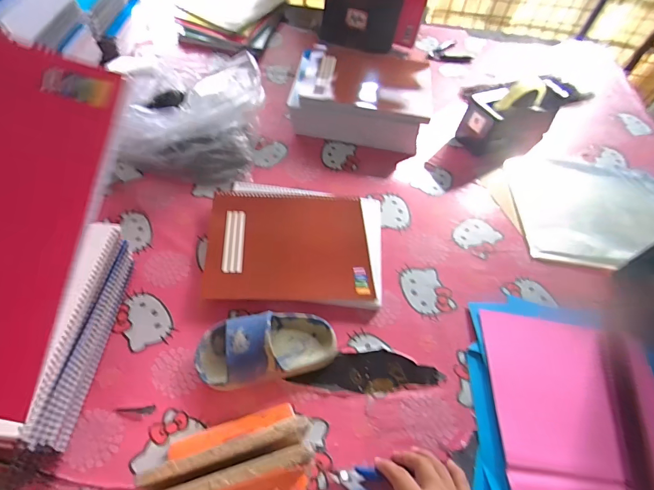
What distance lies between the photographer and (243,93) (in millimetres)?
610

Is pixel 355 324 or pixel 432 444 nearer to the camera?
pixel 432 444

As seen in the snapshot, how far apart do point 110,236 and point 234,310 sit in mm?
190

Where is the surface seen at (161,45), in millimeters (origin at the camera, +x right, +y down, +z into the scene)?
(-423, -508, 918)

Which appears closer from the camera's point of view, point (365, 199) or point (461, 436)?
point (461, 436)

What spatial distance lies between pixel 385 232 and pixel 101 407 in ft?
1.550

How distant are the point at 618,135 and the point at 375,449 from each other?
0.955 metres

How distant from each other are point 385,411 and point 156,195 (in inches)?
19.34

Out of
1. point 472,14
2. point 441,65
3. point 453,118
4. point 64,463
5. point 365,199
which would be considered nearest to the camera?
point 64,463

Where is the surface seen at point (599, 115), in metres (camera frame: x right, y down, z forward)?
(0.662, -0.318, 0.983)

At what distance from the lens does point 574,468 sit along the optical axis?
1.641ft

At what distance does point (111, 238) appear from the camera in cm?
45.5

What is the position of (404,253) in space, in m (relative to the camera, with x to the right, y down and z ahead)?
(0.123, 0.015, 0.623)

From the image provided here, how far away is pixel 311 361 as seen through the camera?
480mm

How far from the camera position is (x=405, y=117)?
2.376ft

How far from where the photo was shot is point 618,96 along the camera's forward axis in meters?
0.976

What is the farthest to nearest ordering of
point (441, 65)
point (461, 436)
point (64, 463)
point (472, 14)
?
point (472, 14) → point (441, 65) → point (461, 436) → point (64, 463)

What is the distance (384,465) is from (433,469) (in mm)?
49

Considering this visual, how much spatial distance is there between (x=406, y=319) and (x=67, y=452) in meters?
0.451

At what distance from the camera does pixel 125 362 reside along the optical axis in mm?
458

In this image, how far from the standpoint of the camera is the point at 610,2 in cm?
168.7

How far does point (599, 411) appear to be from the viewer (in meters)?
0.518

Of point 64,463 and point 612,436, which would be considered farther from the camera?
point 612,436
